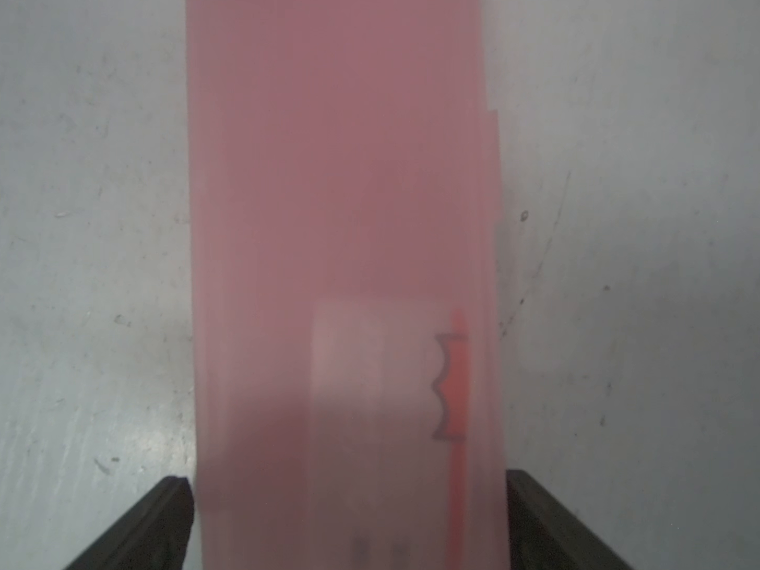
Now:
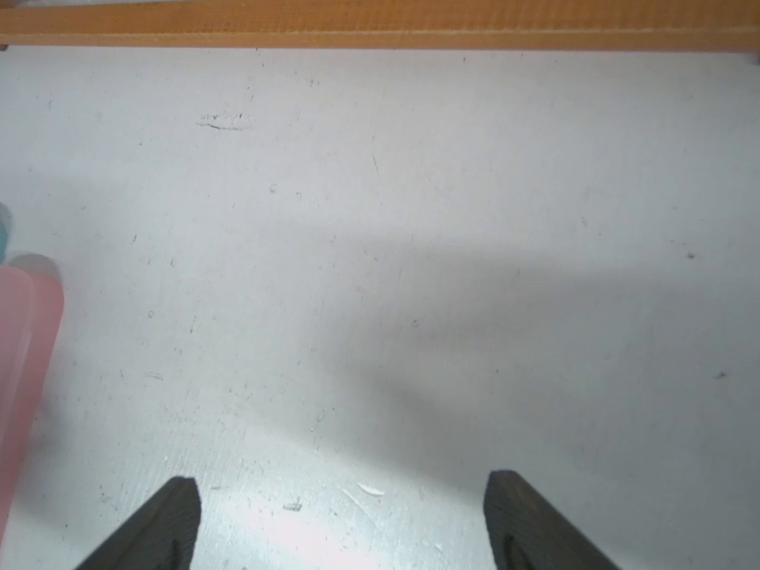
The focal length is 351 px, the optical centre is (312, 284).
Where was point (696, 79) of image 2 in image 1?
out of view
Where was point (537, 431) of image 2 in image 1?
[545, 56]
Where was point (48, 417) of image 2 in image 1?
out of view
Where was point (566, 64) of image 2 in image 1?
out of view
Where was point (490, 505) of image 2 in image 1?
on the gripper
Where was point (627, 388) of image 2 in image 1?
out of view
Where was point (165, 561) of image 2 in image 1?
on the gripper
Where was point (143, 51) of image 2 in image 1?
out of view
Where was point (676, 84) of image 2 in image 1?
out of view
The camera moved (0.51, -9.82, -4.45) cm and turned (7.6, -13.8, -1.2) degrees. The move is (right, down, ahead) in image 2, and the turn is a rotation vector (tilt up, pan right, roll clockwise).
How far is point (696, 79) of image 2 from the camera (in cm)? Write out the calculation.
Match in image 1: out of view, so can't triangulate
Depth ≈ 13.5 cm
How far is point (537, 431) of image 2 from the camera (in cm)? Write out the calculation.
Match in image 1: (545, 56)
Lens distortion: small, but non-square pixels can throw off triangulation
Depth ≈ 13.2 cm
